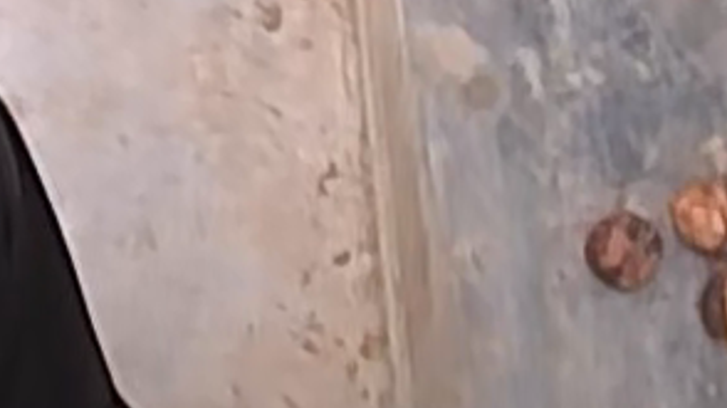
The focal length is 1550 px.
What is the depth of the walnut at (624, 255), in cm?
66.2
